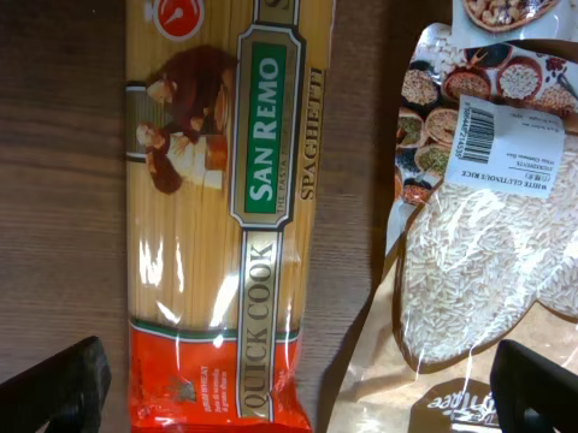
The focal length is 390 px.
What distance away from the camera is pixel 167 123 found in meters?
0.16

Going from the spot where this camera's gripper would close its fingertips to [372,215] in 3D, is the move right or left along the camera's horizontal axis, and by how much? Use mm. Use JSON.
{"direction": "right", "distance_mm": 40}

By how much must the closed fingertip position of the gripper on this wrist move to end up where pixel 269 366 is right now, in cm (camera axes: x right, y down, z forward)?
(-1.2, 3.4, 8.5)

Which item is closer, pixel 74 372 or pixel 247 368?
pixel 74 372

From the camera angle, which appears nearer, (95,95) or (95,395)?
(95,395)

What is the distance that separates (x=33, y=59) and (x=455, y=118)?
192 millimetres

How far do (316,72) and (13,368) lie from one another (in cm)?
21.4

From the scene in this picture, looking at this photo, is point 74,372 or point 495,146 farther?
point 495,146

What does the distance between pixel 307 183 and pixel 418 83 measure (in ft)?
0.22

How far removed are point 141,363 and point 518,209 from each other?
0.19m

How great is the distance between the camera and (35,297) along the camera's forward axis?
20.1cm

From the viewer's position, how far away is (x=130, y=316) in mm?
183

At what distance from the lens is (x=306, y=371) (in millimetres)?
213

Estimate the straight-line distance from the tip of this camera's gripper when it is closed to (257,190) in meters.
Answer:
0.08

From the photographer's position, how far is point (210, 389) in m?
0.18

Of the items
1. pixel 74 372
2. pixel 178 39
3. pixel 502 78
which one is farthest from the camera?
pixel 502 78

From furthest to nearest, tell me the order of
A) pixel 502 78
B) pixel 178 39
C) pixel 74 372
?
pixel 502 78 > pixel 178 39 > pixel 74 372

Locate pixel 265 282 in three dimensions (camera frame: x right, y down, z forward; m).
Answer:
(-0.010, 0.029, 0.171)

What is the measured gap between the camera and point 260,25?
149 millimetres

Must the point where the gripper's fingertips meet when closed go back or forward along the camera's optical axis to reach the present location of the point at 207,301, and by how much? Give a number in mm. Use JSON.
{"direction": "forward", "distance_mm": 76}

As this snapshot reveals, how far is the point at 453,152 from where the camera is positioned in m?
0.17

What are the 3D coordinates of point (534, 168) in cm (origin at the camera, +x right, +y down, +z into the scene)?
(11.0, -2.1, 17.0)

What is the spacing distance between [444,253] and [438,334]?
42mm

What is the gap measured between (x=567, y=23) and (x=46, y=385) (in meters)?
0.20

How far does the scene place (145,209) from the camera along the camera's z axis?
0.17m

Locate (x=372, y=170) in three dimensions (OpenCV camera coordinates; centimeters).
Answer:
(4.2, -2.3, 19.3)

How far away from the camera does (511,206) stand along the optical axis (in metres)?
0.18
